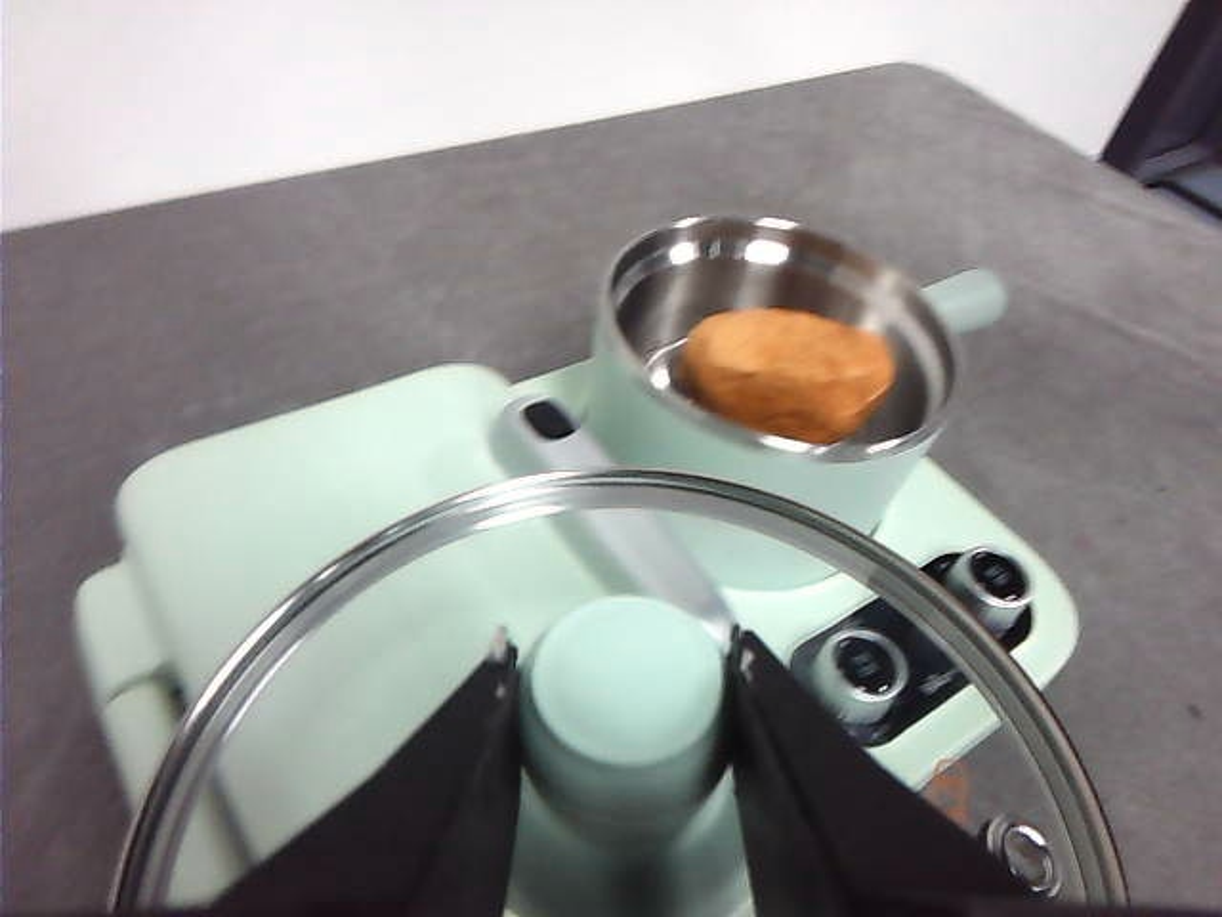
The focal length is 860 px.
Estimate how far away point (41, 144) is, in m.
0.53
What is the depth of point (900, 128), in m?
0.86
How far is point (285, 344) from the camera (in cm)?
51.7
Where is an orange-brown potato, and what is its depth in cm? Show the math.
Pixel: (791, 373)
Edge pixels: (684, 346), (882, 396)
Apparent size = sqrt((882 - 684)^2 + (396 - 346)^2) = 204 px
True size: about 8.7 cm
Depth = focal length * true size / apparent size = 860 * 8.7 / 204 = 36.7 cm
